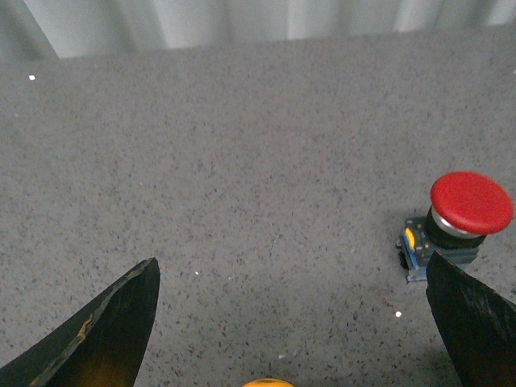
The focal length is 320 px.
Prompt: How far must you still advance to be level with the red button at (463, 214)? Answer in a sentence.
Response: The red button at (463, 214) lies ahead of the gripper tips, along the gripper axis, by 5.3cm.

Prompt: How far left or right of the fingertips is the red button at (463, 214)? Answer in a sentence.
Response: The TCP must translate sideways to align with the red button at (463, 214), by 9.2cm right.

